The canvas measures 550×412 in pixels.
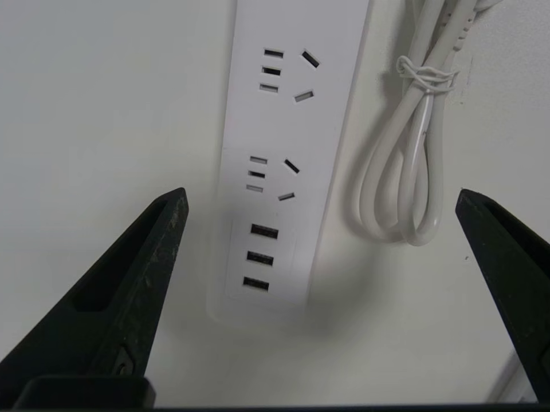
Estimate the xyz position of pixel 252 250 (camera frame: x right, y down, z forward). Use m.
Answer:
(-0.010, 0.021, 0.173)

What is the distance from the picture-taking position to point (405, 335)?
205mm

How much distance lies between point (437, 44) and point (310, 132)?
2.31 inches

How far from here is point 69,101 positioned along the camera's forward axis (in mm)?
205

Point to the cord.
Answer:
(411, 171)

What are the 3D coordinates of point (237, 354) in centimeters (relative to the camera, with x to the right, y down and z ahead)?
(-2.4, 9.7, 24.2)

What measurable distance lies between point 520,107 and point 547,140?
1.9 cm

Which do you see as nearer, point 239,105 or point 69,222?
point 239,105

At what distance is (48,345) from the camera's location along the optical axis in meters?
0.068

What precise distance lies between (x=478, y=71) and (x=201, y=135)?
132 mm

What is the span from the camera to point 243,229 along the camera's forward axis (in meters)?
0.171

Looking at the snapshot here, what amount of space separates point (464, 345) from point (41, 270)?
273 millimetres

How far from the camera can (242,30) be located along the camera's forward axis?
0.140m

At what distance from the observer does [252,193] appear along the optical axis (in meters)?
0.163

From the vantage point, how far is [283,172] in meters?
0.156

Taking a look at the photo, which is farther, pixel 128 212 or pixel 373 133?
pixel 128 212

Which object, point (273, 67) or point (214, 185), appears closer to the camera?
point (273, 67)

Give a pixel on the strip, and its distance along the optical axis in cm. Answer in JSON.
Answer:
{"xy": [279, 171], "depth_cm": 15.6}

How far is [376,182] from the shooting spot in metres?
0.163
